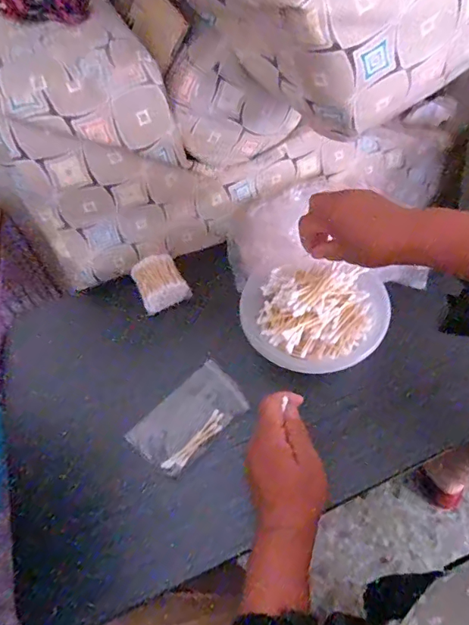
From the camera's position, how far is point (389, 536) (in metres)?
0.83

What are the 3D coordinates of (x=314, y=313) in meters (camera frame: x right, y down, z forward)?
(0.090, 0.001, 0.491)

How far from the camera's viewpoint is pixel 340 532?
84.7 cm

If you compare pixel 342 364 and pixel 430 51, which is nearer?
pixel 430 51

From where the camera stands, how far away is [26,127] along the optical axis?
436 millimetres

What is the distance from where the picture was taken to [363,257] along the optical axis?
428 mm

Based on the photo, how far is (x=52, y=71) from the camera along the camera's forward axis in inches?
16.60

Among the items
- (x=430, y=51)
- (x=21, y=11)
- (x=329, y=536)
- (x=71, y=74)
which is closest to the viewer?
(x=430, y=51)

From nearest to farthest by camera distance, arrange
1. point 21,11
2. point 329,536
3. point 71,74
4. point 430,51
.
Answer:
point 430,51 < point 71,74 < point 21,11 < point 329,536

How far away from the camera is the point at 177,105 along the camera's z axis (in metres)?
0.48

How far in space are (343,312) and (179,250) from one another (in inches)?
10.64

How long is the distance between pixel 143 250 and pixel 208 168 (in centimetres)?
14.5

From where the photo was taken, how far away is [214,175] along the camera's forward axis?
57.1 centimetres

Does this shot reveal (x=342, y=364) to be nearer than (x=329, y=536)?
Yes

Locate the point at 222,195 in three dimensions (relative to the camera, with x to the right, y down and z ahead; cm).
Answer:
(-1.6, -15.9, 59.4)

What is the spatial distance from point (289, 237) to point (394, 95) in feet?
0.68

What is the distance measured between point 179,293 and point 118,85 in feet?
0.82

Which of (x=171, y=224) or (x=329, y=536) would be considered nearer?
(x=171, y=224)

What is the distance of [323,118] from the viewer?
431 mm

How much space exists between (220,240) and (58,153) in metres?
0.24

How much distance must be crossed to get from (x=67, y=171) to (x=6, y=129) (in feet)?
0.22

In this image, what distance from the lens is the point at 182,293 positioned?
22.87 inches

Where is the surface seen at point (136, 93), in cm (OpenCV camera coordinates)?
(-9.9, -22.3, 44.6)
